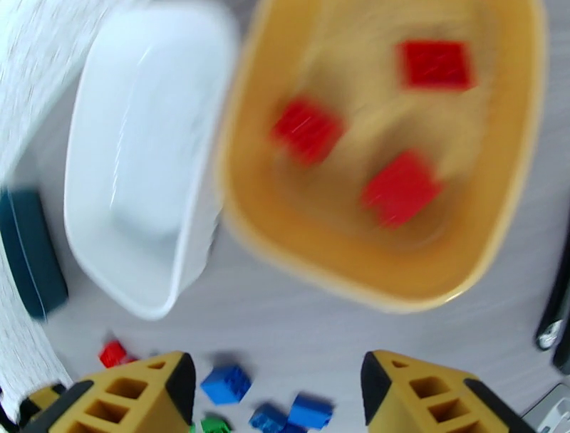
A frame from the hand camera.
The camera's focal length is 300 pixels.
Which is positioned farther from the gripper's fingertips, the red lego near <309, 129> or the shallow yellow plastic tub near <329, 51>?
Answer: the shallow yellow plastic tub
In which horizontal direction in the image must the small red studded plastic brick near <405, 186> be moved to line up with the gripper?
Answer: left
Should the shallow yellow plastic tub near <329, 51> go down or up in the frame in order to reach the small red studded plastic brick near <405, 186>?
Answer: down
